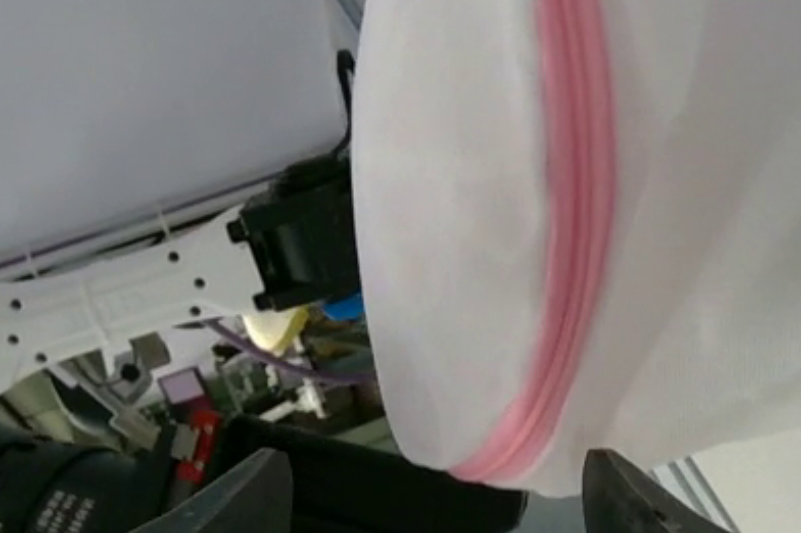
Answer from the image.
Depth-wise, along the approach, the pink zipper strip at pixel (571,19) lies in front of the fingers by 3.5 cm.
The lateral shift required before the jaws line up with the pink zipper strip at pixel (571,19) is 2.1 cm to the right.
